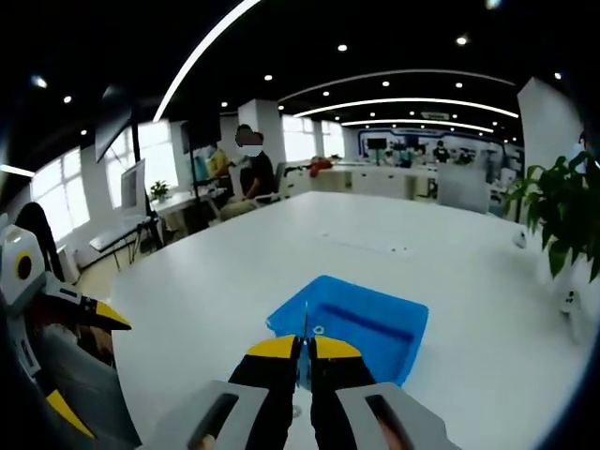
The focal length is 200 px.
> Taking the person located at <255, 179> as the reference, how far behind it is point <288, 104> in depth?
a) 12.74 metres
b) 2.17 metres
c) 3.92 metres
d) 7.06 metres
b
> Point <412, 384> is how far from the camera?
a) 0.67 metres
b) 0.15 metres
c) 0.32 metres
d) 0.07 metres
b
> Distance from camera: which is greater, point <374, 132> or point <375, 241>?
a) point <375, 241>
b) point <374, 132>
b
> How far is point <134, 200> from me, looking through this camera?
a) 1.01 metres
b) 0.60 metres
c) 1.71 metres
b
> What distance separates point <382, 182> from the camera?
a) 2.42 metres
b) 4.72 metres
a
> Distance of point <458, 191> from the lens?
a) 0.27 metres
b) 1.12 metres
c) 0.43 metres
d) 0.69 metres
b
